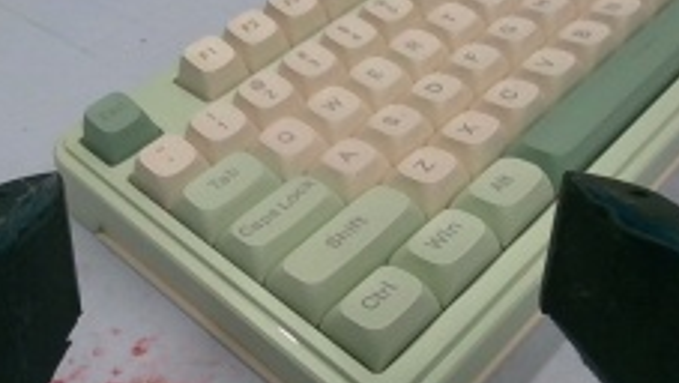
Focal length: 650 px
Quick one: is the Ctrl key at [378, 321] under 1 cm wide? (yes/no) No
